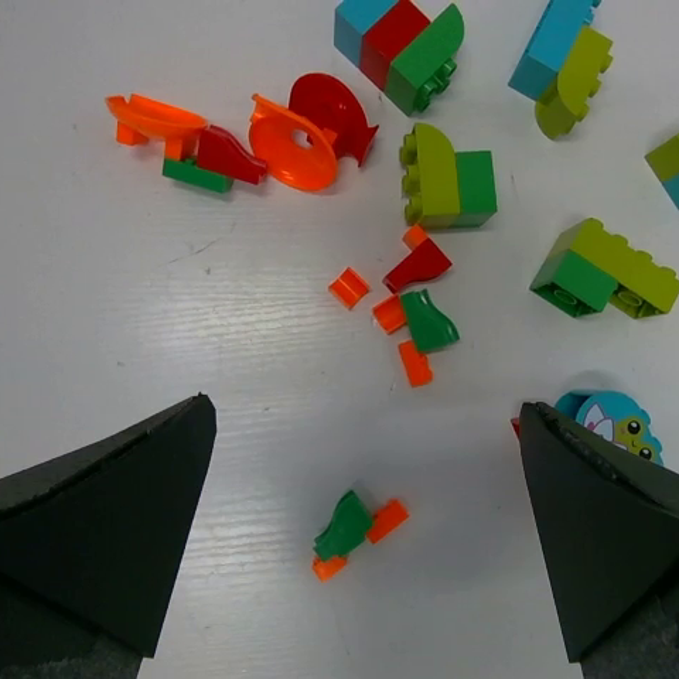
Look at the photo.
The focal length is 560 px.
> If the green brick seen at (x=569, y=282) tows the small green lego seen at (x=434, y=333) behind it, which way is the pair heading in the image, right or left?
right
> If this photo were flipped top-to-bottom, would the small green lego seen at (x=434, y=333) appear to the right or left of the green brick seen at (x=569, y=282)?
left
